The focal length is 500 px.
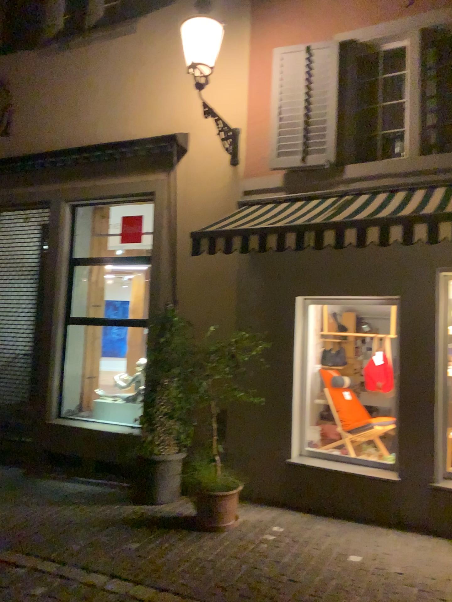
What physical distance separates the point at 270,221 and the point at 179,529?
2861mm

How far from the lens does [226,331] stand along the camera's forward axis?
4.72m

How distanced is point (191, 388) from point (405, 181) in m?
2.87

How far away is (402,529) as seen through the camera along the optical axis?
4.61 meters

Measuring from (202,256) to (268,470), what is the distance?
2.22 metres

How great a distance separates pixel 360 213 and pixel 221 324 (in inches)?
63.1

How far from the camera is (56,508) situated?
4.91 meters

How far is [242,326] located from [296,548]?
193 centimetres

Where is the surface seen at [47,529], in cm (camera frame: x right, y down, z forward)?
(-159, 210, 447)

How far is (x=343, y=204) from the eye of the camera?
14.8 feet

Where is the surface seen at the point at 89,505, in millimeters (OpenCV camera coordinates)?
(-1341, 2090, 4949)

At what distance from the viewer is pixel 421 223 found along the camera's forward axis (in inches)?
147

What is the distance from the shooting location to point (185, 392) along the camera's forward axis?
4.50m

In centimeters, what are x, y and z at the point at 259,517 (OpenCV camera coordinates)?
(32, 213, 478)

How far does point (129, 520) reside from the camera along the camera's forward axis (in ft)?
15.2

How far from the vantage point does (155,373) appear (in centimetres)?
478

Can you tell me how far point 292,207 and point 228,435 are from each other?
91.4 inches

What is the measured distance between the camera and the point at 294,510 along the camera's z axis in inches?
195
